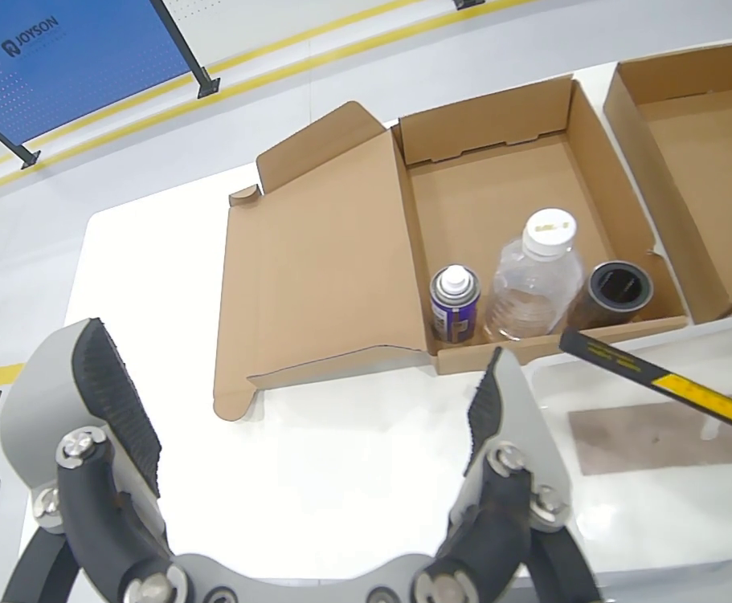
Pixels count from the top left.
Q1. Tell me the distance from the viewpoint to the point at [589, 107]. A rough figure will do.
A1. Depth: 47 cm.

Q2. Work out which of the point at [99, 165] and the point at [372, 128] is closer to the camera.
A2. The point at [372, 128] is closer to the camera.

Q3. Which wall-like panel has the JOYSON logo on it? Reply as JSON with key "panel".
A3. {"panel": "the blue panel"}

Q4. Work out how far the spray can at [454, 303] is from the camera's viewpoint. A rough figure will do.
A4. About 36 cm.

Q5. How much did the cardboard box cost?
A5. The photo can't show what the box cost.

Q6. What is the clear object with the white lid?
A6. A plastic bottle

